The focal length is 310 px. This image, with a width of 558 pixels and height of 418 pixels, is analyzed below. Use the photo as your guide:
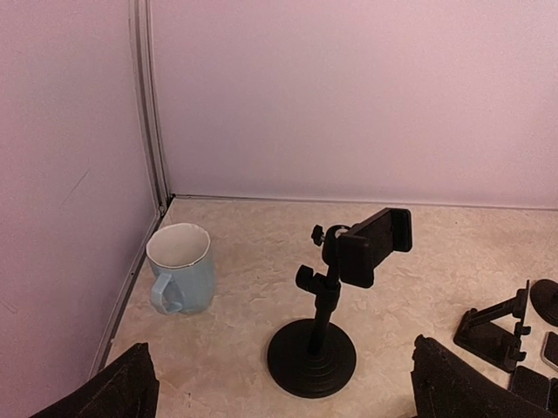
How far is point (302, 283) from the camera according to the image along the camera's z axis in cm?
28.7

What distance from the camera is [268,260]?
504 millimetres

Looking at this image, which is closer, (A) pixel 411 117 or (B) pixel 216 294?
(B) pixel 216 294

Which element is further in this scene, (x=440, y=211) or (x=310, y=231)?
(x=440, y=211)

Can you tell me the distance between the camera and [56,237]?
30.4 centimetres

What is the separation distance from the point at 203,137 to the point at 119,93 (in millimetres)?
198

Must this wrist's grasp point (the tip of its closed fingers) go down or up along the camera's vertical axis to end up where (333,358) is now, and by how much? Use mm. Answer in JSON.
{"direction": "down", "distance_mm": 132}

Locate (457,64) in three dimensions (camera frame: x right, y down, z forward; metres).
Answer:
(0.355, -0.290, 0.499)

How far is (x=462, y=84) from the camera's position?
1.712 feet

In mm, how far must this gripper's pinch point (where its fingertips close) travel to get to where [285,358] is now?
283

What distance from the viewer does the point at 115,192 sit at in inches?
18.18

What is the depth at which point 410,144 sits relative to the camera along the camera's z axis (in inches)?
23.76

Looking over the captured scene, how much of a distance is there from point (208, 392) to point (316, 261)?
0.893 feet

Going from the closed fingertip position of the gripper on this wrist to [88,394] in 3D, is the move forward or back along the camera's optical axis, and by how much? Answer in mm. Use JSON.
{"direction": "back", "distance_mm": 36}

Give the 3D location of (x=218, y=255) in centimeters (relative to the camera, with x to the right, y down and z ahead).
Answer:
(-10.4, 7.8, 50.9)

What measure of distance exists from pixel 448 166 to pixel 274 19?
48.9cm

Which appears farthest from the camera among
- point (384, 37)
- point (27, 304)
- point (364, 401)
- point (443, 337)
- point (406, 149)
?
point (406, 149)

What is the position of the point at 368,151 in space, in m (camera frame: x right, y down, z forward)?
(0.183, -0.121, 0.614)

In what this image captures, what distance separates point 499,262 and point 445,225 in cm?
14.5

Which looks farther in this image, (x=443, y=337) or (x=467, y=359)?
(x=443, y=337)

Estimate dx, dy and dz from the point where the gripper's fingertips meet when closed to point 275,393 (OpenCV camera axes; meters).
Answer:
(-0.007, 0.166, 0.226)

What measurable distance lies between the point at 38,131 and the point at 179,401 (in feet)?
1.14

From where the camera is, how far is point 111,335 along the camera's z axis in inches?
15.63

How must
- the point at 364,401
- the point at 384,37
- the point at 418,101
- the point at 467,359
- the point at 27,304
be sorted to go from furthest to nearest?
1. the point at 418,101
2. the point at 384,37
3. the point at 467,359
4. the point at 364,401
5. the point at 27,304

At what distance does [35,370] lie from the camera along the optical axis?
232 mm

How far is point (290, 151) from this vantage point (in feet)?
2.02

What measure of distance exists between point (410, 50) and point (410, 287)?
0.43 m
